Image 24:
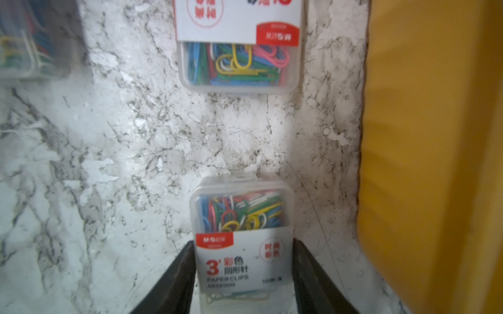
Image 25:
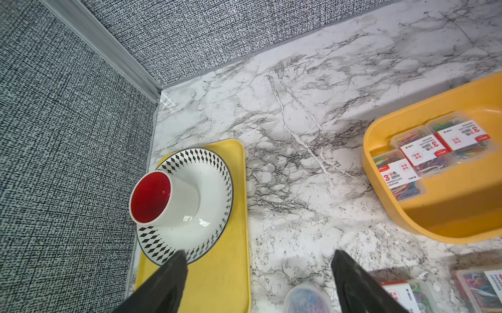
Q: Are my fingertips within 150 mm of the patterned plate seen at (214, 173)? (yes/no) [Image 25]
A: No.
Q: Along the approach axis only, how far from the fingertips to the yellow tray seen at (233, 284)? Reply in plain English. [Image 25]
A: 101 mm forward.
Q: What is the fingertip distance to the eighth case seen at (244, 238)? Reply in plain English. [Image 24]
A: Around 14 mm, I'd say.
